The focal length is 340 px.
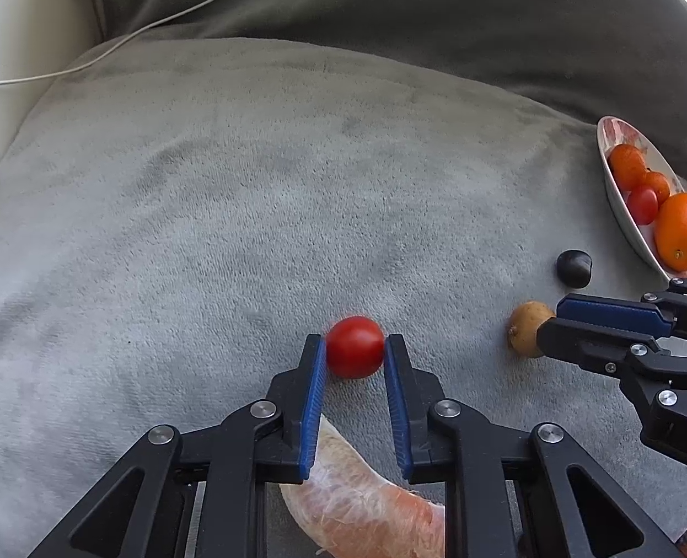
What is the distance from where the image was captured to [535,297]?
16.4 centimetres

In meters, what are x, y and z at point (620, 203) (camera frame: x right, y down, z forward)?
(0.189, -0.048, 0.170)

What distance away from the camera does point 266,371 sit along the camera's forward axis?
0.429 ft

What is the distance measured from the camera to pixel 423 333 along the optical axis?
148 mm

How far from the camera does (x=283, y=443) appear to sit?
74 millimetres

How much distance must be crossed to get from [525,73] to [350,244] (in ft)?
0.830

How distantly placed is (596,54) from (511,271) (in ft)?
0.818

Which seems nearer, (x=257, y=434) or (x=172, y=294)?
(x=257, y=434)

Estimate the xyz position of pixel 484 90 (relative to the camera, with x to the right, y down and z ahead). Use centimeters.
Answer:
(11.2, -14.8, 22.2)

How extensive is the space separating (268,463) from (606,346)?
0.401 ft

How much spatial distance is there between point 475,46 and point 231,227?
0.832ft

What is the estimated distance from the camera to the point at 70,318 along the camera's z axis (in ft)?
0.389

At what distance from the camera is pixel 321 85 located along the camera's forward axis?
189mm

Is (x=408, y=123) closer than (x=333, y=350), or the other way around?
(x=333, y=350)

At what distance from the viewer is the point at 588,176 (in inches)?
8.35

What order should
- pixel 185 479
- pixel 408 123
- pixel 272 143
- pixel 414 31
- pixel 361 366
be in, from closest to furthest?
pixel 185 479
pixel 361 366
pixel 272 143
pixel 408 123
pixel 414 31

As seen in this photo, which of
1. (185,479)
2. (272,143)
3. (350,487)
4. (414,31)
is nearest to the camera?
(185,479)

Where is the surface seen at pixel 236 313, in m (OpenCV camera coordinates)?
(-0.045, 0.015, 0.137)

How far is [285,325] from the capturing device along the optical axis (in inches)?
5.48

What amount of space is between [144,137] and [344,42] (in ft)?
0.565

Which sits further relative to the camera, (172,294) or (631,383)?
(172,294)

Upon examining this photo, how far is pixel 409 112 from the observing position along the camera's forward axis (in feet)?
0.638

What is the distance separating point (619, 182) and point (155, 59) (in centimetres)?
37.7
